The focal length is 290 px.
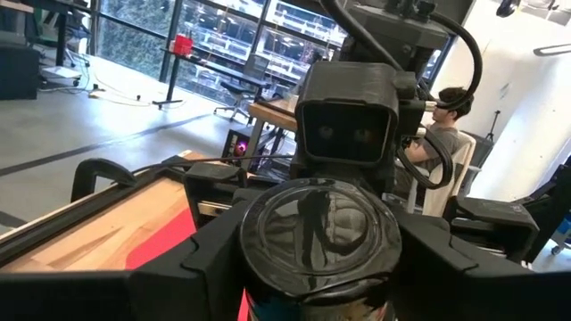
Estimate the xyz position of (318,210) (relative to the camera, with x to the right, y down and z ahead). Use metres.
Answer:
(0.009, 0.014, 0.084)

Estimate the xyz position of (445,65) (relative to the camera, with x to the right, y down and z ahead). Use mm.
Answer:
(2159, -1335, 3912)

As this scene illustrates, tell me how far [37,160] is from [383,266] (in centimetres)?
253.2

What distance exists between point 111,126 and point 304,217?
328.4 centimetres

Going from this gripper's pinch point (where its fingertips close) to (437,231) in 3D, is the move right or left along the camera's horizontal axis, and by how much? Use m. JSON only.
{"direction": "right", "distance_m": 0.031}

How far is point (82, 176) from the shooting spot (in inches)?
19.48

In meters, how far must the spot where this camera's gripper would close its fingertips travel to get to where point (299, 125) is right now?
0.056

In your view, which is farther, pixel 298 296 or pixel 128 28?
pixel 128 28

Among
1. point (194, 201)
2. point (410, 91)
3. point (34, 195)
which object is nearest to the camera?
point (410, 91)

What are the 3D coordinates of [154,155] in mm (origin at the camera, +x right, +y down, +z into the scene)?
(-1173, -69, 2551)

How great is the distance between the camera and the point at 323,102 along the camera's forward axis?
13.6 centimetres

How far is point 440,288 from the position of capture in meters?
0.063

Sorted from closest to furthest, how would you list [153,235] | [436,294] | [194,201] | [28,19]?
1. [436,294]
2. [194,201]
3. [153,235]
4. [28,19]

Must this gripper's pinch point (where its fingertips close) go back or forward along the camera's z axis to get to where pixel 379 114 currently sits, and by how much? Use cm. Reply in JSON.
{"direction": "forward", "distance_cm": 2.5}

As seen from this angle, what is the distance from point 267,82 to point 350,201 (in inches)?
161.56

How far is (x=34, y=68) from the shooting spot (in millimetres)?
2732

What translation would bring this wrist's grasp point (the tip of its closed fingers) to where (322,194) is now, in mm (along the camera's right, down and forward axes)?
(1, -10, -22)

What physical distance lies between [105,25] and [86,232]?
5.160m

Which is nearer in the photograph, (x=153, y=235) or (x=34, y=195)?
(x=153, y=235)

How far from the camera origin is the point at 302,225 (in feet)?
0.263

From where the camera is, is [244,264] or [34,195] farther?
[34,195]

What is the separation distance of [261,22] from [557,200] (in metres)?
4.167

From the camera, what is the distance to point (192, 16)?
4.177 m

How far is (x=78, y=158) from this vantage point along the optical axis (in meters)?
2.130

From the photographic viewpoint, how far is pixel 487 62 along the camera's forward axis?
3.734m

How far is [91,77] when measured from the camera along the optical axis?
12.576 ft

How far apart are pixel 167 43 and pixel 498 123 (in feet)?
15.716
